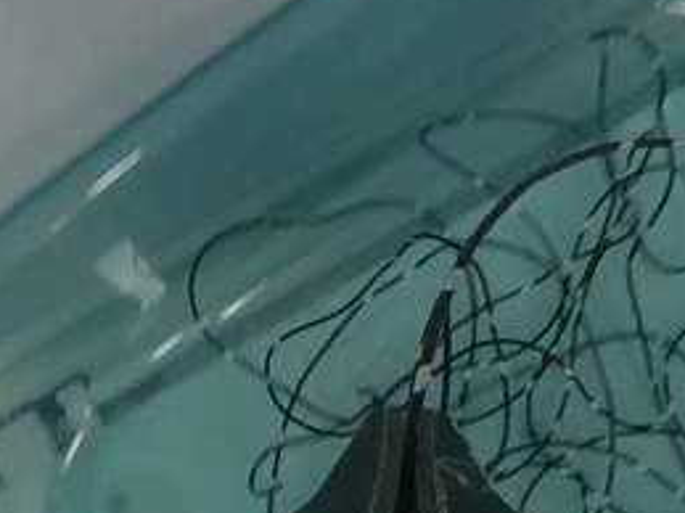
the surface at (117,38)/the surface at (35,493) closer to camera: The surface at (117,38)
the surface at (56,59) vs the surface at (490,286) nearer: The surface at (56,59)
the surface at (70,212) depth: 0.283 metres
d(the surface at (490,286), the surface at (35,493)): 0.163 metres
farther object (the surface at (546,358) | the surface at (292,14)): The surface at (546,358)
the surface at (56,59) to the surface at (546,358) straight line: 0.172 metres
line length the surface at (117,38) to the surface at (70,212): 0.048 metres
